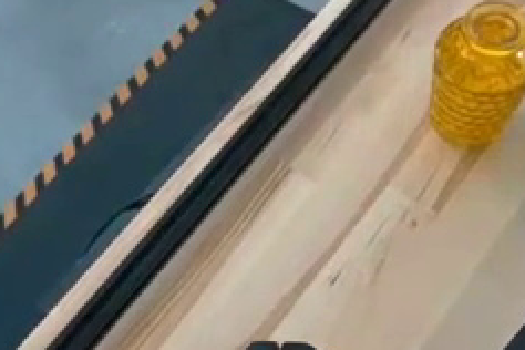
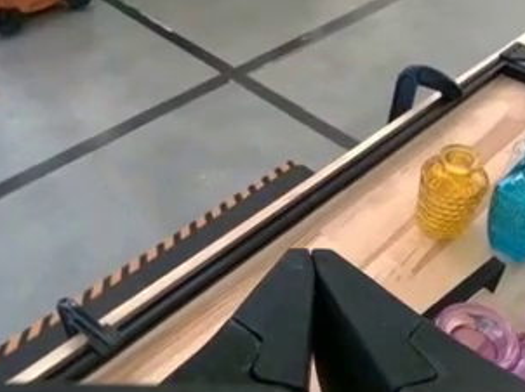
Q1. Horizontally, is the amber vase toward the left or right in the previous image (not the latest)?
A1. right

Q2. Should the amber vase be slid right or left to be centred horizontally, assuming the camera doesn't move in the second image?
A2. left

